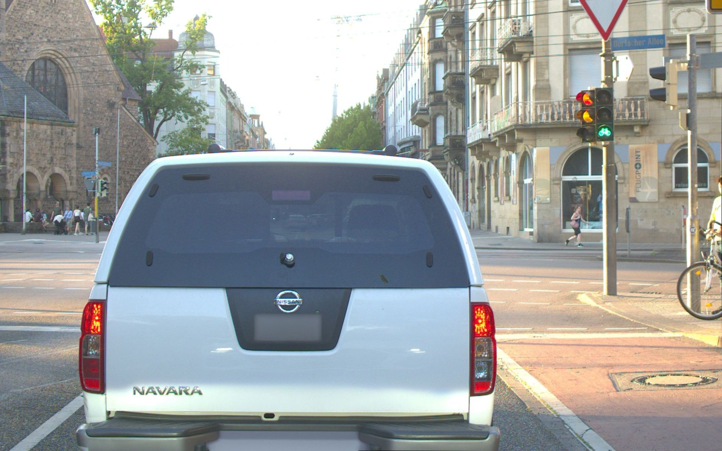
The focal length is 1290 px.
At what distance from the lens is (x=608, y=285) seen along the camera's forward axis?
2270 centimetres

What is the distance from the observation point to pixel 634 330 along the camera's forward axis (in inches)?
584

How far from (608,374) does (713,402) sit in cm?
168

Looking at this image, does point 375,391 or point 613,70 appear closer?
point 375,391

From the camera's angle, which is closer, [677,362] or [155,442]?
[155,442]

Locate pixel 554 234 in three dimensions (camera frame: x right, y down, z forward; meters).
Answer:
(7.81, 0.52, 51.26)

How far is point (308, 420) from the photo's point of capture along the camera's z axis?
5299 millimetres

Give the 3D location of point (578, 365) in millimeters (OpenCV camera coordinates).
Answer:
(2055, 1337, 12012)

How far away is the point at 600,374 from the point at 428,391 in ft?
20.7

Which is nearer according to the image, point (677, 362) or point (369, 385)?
point (369, 385)

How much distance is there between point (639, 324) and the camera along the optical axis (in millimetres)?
15501

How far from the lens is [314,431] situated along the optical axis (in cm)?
528

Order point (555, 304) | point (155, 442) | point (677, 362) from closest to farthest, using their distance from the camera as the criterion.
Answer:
point (155, 442) → point (677, 362) → point (555, 304)

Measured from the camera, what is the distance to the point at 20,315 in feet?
56.7

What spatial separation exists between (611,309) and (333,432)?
13170 millimetres

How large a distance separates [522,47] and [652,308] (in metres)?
37.6

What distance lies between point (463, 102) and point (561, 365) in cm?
6623

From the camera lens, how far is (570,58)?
2006 inches

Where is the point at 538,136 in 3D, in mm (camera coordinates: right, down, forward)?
(7161, -3355, 51358)

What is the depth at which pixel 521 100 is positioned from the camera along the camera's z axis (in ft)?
197

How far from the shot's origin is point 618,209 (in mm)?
50957

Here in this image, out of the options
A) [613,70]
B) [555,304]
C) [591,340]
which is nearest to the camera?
[591,340]

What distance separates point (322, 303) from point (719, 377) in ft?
21.2
